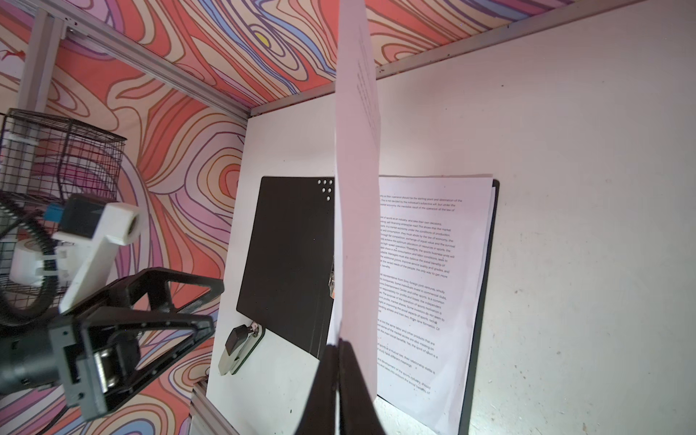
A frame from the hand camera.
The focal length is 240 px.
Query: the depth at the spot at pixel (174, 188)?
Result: 60.7cm
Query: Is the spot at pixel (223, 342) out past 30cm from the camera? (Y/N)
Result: Y
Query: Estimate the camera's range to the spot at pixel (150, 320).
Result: 18.3cm
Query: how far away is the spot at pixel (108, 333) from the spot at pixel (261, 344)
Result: 39.8cm
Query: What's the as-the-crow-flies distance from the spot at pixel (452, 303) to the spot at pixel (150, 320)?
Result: 32.1cm
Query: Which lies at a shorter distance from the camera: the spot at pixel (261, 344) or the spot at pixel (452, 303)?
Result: The spot at pixel (452, 303)
